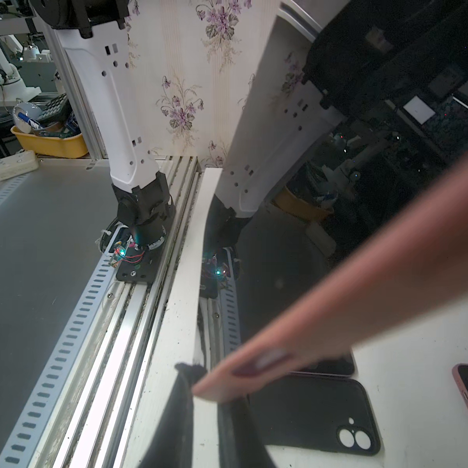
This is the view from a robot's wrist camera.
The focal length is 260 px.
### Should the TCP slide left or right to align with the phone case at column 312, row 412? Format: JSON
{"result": "right"}

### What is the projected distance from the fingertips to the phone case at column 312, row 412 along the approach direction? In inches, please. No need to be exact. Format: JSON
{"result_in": 5}

